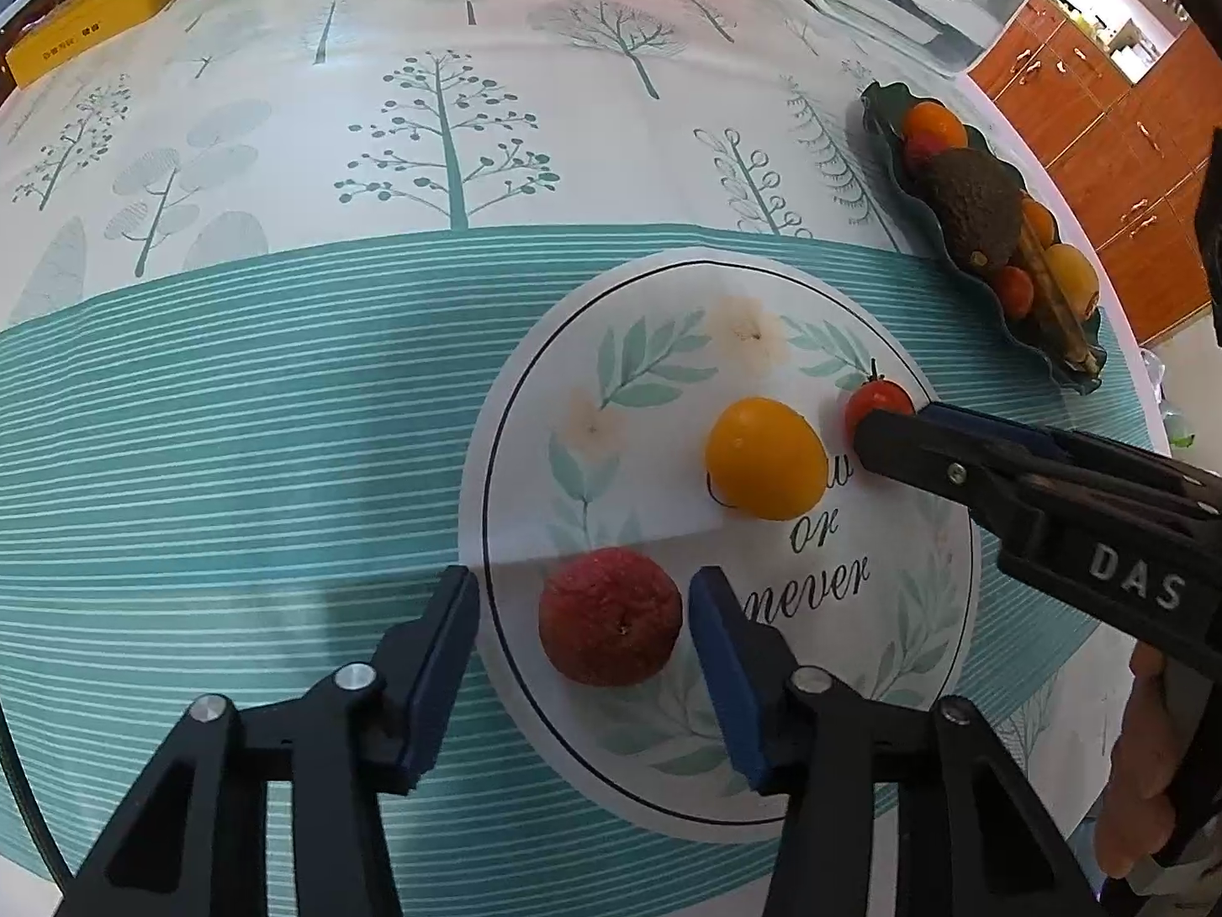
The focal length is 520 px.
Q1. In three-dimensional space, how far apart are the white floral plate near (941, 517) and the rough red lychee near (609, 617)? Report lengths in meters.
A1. About 0.150m

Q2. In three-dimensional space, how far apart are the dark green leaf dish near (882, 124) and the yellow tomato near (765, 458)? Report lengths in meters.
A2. About 0.243m

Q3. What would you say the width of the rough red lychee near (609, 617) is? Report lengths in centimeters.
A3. About 3.3cm

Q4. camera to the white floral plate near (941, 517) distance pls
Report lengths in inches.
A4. About 6.6in

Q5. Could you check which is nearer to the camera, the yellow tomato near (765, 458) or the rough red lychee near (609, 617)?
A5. The rough red lychee

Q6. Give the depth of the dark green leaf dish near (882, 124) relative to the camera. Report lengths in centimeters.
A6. About 21.5cm

